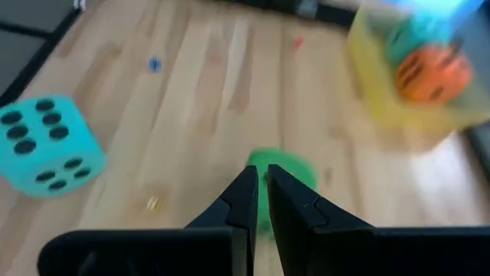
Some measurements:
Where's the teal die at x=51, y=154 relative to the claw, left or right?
left

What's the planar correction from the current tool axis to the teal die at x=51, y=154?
left: 0.19 m, down: 0.04 m

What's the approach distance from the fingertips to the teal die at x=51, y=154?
0.12 m

